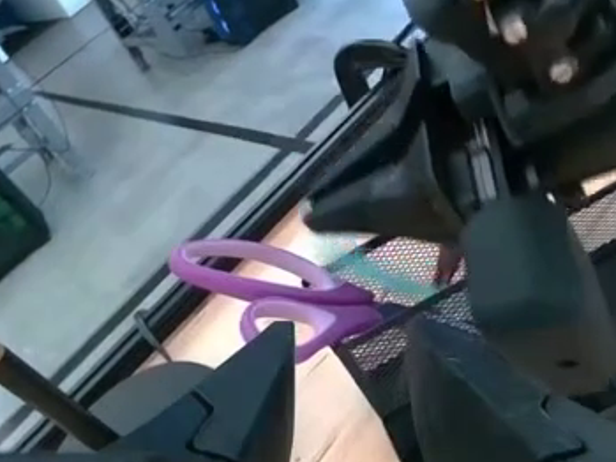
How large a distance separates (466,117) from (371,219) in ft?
0.17

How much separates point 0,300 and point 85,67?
2.54 meters

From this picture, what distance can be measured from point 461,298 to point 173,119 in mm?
2918

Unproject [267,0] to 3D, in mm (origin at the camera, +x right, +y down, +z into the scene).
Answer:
(-230, -1303, 3268)

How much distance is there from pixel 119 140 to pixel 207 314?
2.84m

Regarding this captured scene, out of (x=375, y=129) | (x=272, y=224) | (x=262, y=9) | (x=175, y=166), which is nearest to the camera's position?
(x=375, y=129)

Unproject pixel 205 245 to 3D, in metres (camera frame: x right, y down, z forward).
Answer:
(-0.048, 0.007, 0.270)

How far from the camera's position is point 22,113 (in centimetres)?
283.3

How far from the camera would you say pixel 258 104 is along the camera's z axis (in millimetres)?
2700

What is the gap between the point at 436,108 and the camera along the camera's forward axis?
8.56 inches

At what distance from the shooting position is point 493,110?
19.0 centimetres

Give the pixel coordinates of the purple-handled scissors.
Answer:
(262, 284)

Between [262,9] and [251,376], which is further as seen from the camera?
[262,9]

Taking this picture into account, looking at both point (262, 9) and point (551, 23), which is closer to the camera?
point (551, 23)

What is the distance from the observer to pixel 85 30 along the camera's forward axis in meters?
4.71

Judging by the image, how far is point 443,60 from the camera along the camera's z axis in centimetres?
21.3

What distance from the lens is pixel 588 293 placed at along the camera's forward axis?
144mm

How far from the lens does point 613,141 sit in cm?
17.8
